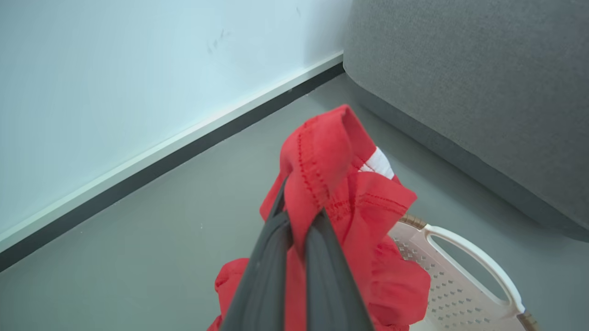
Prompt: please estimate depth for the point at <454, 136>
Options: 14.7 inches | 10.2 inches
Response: 14.7 inches

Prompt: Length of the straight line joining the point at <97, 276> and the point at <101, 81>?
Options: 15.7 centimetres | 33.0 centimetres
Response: 33.0 centimetres

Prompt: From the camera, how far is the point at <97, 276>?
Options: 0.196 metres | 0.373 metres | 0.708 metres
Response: 0.373 metres

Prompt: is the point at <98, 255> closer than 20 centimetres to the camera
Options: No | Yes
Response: No

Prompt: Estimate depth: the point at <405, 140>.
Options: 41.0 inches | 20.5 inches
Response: 20.5 inches

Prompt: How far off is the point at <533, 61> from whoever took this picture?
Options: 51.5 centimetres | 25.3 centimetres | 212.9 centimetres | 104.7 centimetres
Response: 25.3 centimetres

